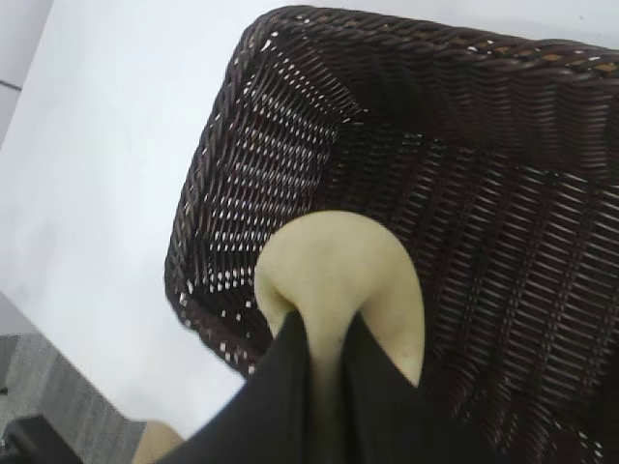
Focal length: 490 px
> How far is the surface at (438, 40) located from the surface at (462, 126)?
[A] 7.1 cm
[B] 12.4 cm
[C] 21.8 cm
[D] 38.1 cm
[A]
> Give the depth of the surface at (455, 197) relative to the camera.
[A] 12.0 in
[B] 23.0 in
[A]
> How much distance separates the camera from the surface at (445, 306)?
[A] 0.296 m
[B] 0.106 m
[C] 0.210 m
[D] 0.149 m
[A]
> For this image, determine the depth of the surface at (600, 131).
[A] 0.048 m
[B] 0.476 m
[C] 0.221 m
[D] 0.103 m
[C]
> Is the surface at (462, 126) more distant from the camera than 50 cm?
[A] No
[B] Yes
[A]
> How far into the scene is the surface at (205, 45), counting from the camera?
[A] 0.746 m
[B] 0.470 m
[B]
